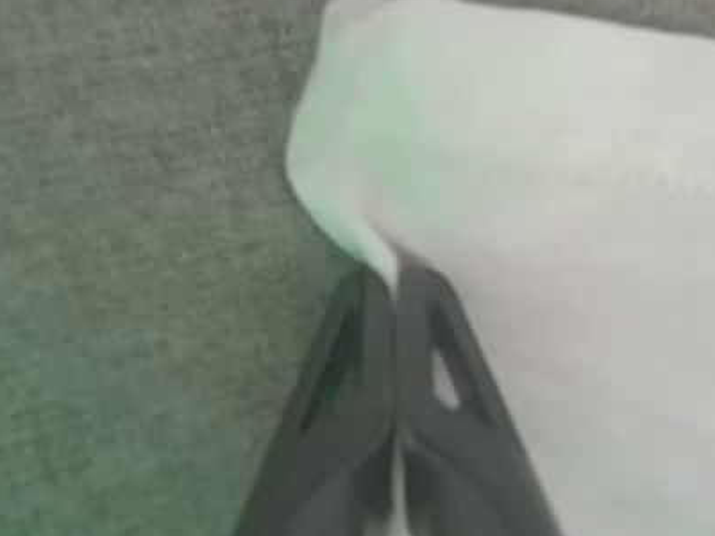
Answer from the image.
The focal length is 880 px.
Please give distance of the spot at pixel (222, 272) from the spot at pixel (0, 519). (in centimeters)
They're about 3.3 cm apart.

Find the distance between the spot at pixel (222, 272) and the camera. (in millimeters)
That's 99 mm.

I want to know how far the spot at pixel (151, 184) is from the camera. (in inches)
Approximately 3.8 in.

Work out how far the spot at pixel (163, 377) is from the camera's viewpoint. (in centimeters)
About 9.8 cm from the camera.

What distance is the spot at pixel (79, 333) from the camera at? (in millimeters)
The camera is 95 mm from the spot at pixel (79, 333).

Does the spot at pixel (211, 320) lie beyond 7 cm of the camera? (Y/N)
Y

